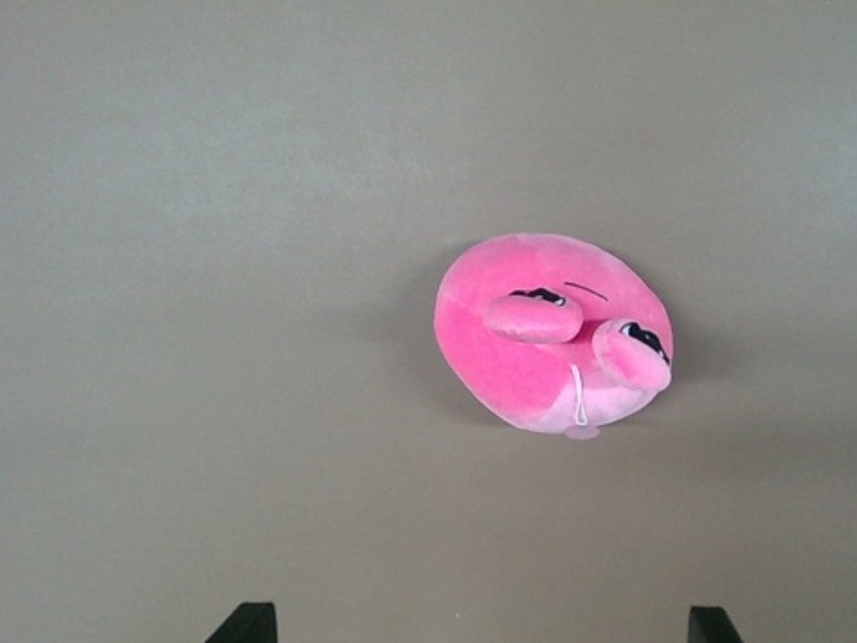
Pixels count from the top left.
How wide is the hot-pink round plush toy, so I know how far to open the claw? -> roughly 17.7 centimetres
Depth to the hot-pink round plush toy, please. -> roughly 42.7 centimetres
